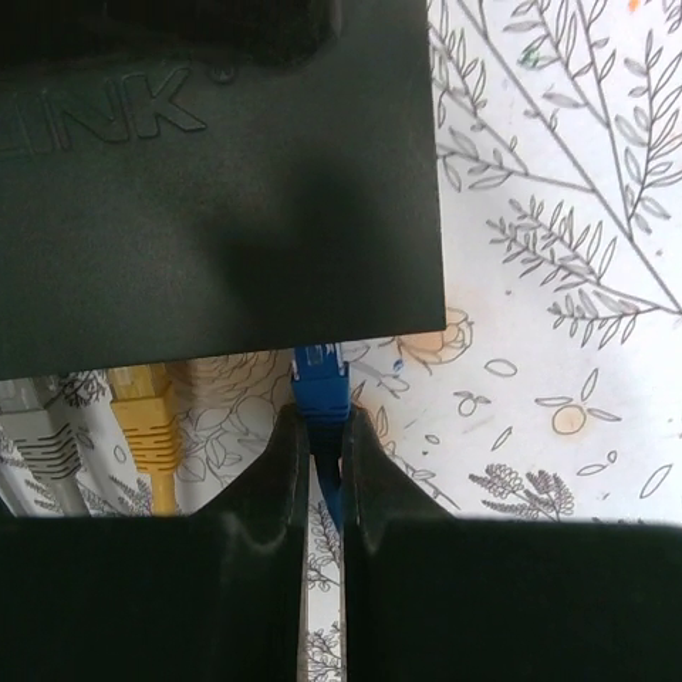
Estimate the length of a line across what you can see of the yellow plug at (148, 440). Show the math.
Physical size ≈ 1.3 cm
Edge pixels: (128, 444), (181, 436)
Size in pixels = √((181 − 128)² + (444 − 436)²) = 54 px
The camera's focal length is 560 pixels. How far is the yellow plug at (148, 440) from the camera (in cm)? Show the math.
Depth = focal length × physical size ÷ size in pixels = 560 × 1.3 ÷ 54 = 13.5 cm
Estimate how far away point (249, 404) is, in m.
0.151
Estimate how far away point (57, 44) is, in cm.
9.3
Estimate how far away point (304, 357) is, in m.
0.123
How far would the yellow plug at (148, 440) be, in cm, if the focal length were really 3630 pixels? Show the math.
Depth = focal length × physical size ÷ size in pixels = 3630 × 1.3 ÷ 54 = 87.4 cm
